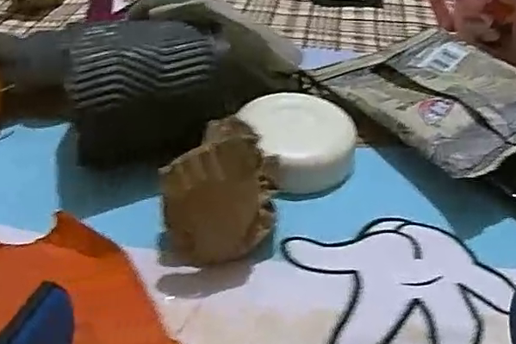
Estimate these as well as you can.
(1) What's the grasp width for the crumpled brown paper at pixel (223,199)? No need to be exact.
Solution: The crumpled brown paper at pixel (223,199) is roughly 4cm across.
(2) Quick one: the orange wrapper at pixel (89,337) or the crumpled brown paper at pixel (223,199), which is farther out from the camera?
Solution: From the camera's viewpoint, the farther of the crumpled brown paper at pixel (223,199) and the orange wrapper at pixel (89,337) is the crumpled brown paper.
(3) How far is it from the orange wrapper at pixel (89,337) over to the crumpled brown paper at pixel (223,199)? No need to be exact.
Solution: A straight line from the orange wrapper at pixel (89,337) to the crumpled brown paper at pixel (223,199) would be 7cm long.
